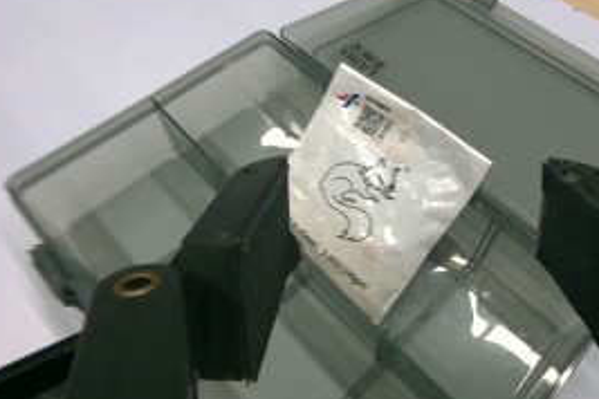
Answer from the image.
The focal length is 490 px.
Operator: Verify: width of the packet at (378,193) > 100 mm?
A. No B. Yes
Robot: A
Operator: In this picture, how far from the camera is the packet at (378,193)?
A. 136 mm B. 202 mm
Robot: B
